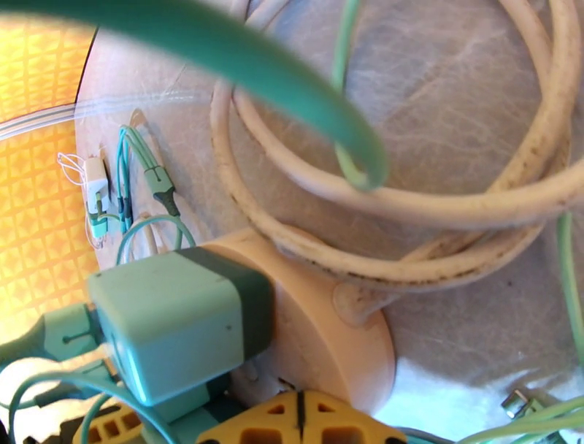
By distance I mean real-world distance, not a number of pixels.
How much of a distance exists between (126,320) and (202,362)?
2.3 centimetres

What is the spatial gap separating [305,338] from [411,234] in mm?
41

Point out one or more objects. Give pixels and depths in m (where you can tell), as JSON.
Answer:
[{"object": "thick beige cable", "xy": [439, 196]}, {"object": "round socket", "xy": [328, 328], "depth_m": 0.080}, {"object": "green plug", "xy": [168, 320], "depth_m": 0.063}]

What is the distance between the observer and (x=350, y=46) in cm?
7.6

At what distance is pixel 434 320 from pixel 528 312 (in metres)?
0.030

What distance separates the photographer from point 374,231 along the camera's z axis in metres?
0.091

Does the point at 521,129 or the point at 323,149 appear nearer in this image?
the point at 521,129

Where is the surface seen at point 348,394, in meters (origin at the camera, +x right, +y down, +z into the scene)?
(0.013, 0.044, 0.078)

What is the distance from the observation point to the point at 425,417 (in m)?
0.095

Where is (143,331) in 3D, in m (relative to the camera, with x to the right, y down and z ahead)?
(-0.035, 0.020, 0.058)

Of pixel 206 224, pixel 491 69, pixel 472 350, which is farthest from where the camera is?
pixel 206 224

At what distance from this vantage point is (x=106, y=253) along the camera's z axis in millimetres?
452

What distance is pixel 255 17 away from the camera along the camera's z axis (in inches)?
3.69

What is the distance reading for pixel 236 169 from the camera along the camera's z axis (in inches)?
4.03

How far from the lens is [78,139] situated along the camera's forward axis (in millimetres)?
492

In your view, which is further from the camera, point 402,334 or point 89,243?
point 89,243

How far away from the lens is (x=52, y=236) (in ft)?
1.758

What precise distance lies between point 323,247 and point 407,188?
0.093 ft
